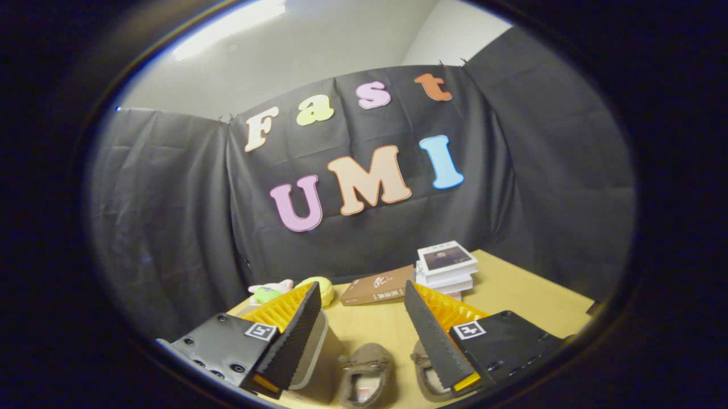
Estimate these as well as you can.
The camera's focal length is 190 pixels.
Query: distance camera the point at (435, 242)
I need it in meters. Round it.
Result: About 0.90 meters
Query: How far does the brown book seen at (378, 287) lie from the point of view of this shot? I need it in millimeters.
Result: About 562 millimeters
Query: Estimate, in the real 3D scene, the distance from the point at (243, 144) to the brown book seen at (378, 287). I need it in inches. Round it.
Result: About 48 inches
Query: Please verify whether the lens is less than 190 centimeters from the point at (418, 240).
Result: Yes
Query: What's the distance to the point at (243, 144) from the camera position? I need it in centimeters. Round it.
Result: About 94 centimeters
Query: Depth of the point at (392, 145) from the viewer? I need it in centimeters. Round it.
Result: About 90 centimeters
